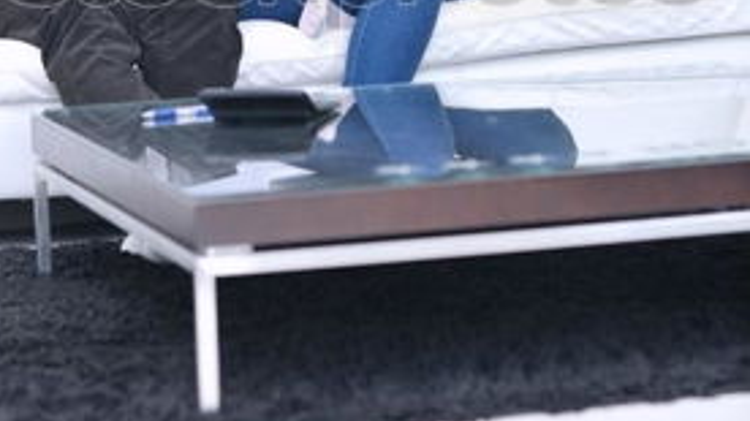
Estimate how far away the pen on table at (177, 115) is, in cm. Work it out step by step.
Edges: (141, 119), (211, 113)
Physical size ≈ 9.9 cm
Size in pixels = √((211 - 141)² + (119 - 113)²) = 70 px
Focal length ≈ 2130 px
Depth = focal length × physical size / size in pixels = 2130 × 9.9 / 70 = 301.2 cm
